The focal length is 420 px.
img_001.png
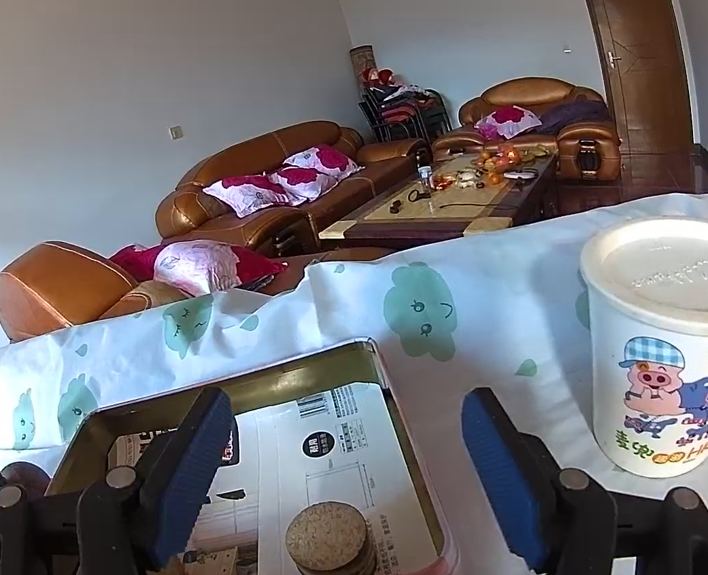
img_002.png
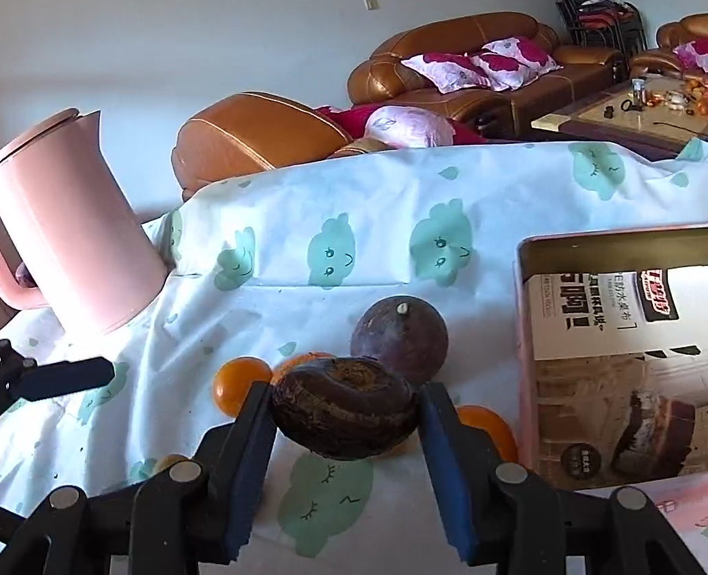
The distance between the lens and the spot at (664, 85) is 151.2 centimeters.
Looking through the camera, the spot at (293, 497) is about 17.9 centimeters away.
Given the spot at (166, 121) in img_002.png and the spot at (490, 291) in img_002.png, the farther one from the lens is the spot at (166, 121) in img_002.png.
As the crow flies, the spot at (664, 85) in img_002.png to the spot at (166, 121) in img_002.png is 268.4 centimeters.
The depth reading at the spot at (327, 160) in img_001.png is 300.0 centimeters.
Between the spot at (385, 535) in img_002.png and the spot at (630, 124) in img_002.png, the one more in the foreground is the spot at (385, 535) in img_002.png.
